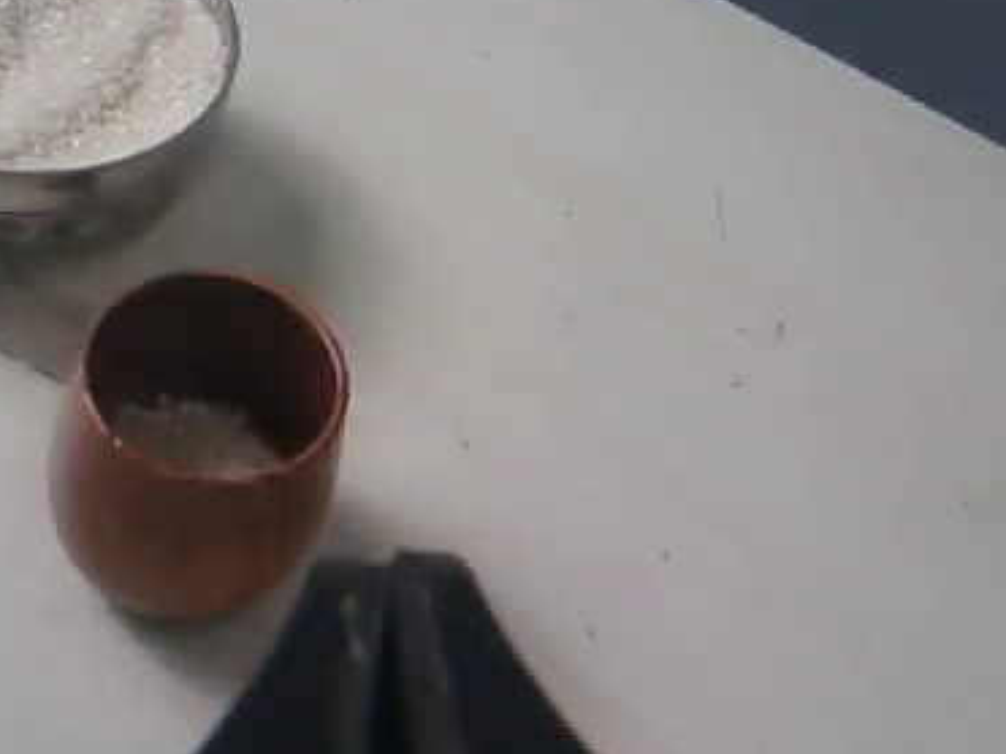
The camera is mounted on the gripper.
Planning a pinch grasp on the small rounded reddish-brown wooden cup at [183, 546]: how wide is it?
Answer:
7cm
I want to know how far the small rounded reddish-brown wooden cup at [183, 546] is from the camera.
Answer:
32cm
